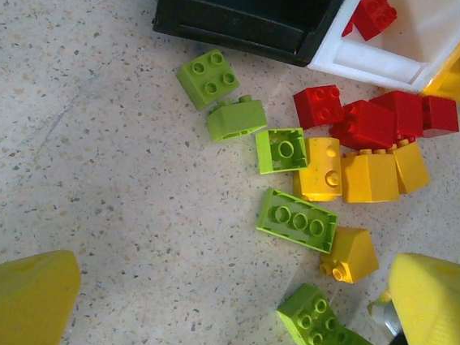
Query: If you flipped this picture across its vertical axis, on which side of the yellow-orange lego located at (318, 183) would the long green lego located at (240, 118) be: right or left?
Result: right
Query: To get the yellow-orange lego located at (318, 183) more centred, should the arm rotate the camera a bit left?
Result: no
